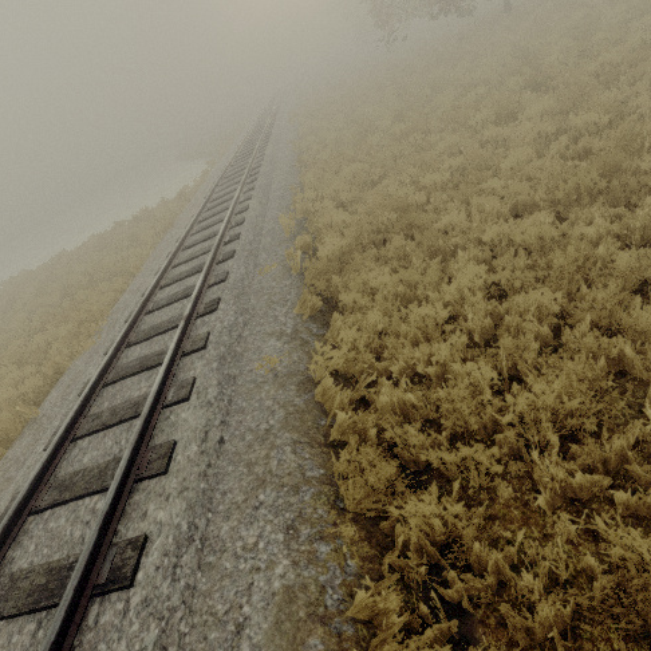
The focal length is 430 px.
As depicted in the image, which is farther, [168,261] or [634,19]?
[634,19]

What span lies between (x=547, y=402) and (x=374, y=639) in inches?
90.8

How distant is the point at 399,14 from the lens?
2531 centimetres

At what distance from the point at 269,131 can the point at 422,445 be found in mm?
26039

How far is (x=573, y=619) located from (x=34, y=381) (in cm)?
1012

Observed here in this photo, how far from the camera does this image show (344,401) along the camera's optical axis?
479 centimetres

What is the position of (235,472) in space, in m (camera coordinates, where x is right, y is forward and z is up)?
(-0.96, 4.35, -1.55)

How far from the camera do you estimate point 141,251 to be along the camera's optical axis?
15465mm

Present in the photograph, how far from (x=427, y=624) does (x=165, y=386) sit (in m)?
4.35

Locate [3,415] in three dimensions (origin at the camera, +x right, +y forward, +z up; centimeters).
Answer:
(-648, 794, -182)

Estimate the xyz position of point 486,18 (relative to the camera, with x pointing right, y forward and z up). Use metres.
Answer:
(8.85, 26.20, 17.10)

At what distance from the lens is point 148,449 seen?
4.88 meters

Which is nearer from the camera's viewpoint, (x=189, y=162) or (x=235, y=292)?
(x=235, y=292)

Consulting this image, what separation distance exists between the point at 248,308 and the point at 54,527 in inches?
171

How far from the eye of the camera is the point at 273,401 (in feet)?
16.7

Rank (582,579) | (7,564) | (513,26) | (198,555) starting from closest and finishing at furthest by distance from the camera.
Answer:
(582,579) → (198,555) → (7,564) → (513,26)

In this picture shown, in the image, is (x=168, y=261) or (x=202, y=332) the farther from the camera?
(x=168, y=261)

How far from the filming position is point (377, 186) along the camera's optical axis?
1126cm

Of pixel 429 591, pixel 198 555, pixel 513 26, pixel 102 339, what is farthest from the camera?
pixel 513 26

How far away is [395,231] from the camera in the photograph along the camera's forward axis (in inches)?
308

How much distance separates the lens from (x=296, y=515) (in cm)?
372

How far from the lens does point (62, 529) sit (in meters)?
4.35
